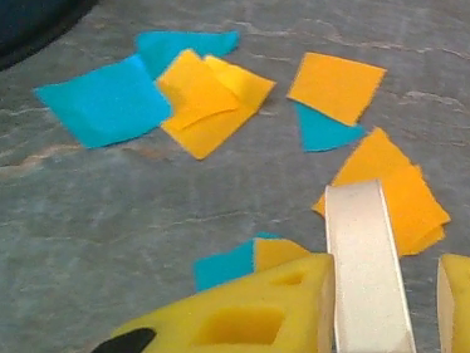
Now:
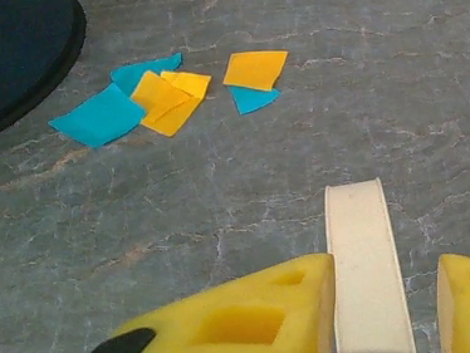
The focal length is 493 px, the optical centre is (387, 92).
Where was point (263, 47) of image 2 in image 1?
[351, 53]
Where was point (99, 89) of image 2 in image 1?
[117, 57]
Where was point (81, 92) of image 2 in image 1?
[90, 53]
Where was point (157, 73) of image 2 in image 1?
[200, 55]
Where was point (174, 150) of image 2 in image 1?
[199, 182]
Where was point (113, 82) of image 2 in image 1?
[137, 52]
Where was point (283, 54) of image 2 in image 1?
[378, 73]
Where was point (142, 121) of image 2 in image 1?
[165, 123]
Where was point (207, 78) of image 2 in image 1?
[268, 82]
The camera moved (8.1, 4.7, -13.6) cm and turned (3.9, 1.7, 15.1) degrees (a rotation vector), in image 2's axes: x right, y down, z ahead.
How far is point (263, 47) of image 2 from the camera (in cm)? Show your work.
In image 1: (351, 53)
Lens distortion: small
Without the rotation = (351, 53) rotated by (-3.9, -1.7, -15.1) degrees = (332, 99)
Shift in x = 332 − 263 = 69 px
Pixels from centre = 332 − 387 = -55 px
Depth = (focal length × move right − pixels from centre × move ahead) / shift = (493 × 8.1 − (-55) × (-13.6)) / 69 = (3993.3 − 748) / 69 = 3245.3 / 69 = 47.0 cm
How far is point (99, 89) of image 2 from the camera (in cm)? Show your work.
In image 1: (117, 57)
Lens distortion: small
Without the rotation = (117, 57) rotated by (-3.9, -1.7, -15.1) degrees = (102, 165)
Shift in y = 165 − 89 = 76 px
Pixels from centre = 165 − 92 = 73 px
Depth = (focal length × move down − pixels from centre × move ahead) / shift = (493 × 4.7 − 73 × (-13.6)) / 76 = (2317.1 − (-992.8)) / 76 = 3309.9 / 76 = 43.6 cm
